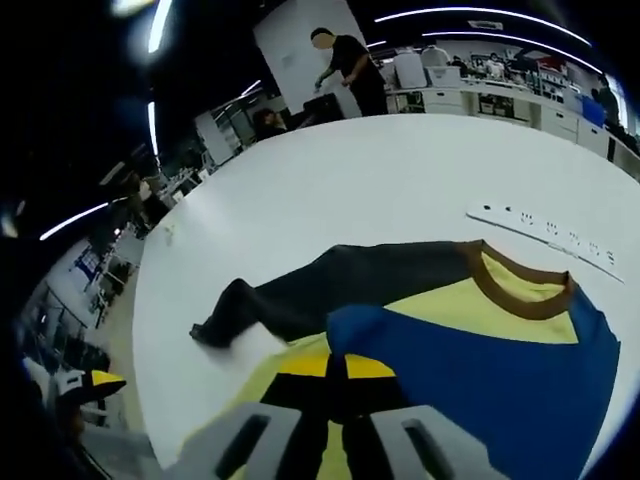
Q: Between the spot at pixel <303, 277> and the spot at pixel <402, 196>, which is nearer the lens?
A: the spot at pixel <303, 277>
Q: Could you check if the spot at pixel <486, 247> is closer to the camera than 7.7 cm?
A: nope
Q: what depth is the spot at pixel <286, 174> at
[centimetres]
A: 56.1 cm
Q: What is the depth value of the spot at pixel <189, 292>? [centimetres]
A: 33.0 cm
